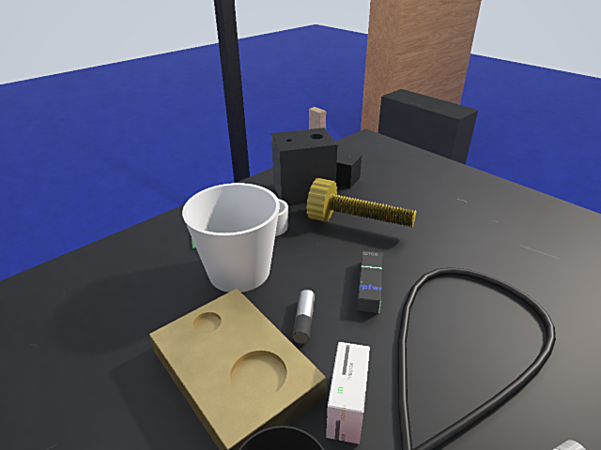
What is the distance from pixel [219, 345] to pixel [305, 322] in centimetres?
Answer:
7 centimetres
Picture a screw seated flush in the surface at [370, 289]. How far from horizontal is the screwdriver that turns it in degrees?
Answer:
90 deg
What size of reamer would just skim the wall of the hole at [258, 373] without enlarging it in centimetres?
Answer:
4 centimetres
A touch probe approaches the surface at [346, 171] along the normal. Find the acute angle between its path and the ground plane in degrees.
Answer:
1 deg
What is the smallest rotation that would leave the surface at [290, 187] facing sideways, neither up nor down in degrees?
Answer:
0 deg
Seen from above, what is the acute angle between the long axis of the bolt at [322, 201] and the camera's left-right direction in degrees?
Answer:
23 deg
